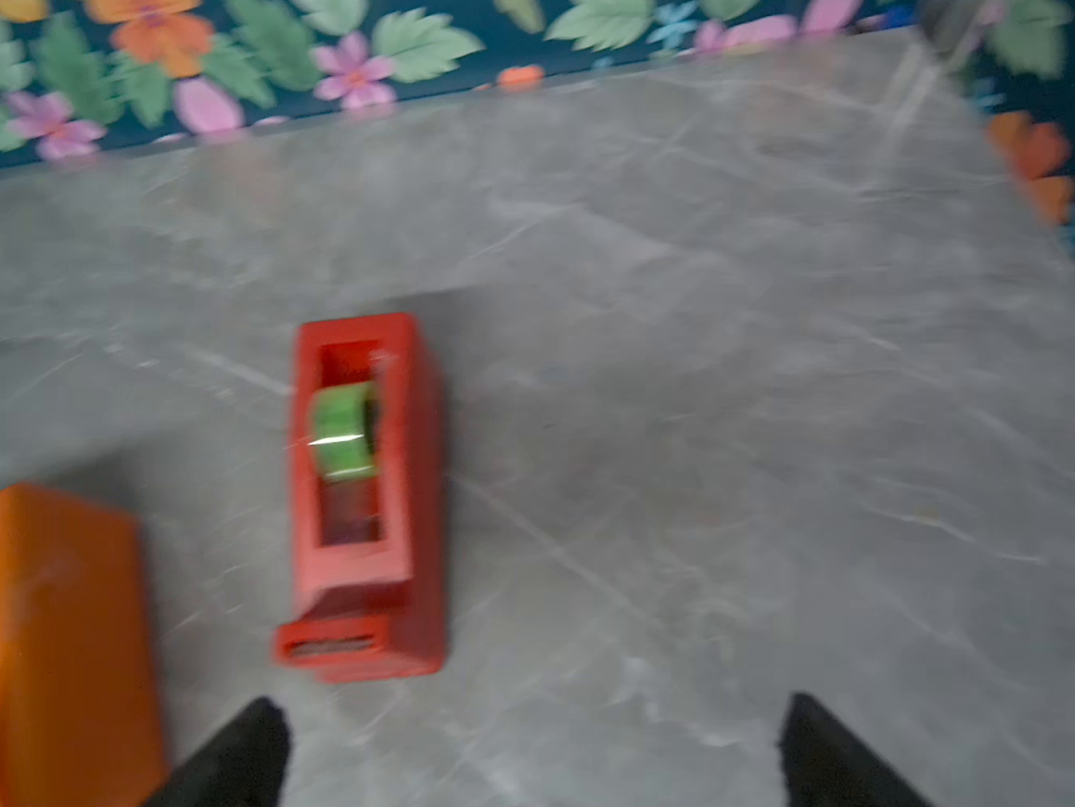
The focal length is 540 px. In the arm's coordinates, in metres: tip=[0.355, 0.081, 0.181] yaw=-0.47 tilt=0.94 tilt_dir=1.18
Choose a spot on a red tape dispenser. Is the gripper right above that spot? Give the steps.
Red tape dispenser: pixel (366, 413)
Where the gripper would land: (559, 718)
Error right in the image: about -0.079 m
Error up in the image: about 0.112 m
Image right, in the arm's axes = (cos(yaw), sin(yaw)) = (cos(-0.47), sin(-0.47)) = (0.892, -0.453)
Image up, in the arm's axes = (-sin(yaw), cos(yaw)) = (0.453, 0.892)
Move = error right * image right + error up * image up = -0.079 * (0.892, -0.453) + 0.112 * (0.453, 0.892) = (-0.020, 0.136) m
Target = tip + move = (0.355, 0.081) + (-0.020, 0.136) = (0.335, 0.217) m
Length of the move = sqrt((-0.020)^2 + 0.136^2) = 0.137 m
Lined up (within 0.02 m)? 0.137 >= 0.02, so no
